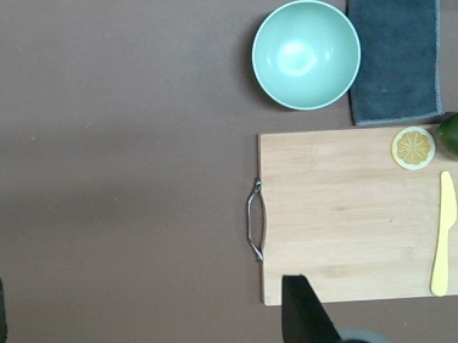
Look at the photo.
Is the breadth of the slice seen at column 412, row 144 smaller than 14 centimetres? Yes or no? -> yes
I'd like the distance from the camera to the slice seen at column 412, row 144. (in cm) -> 61.9 centimetres
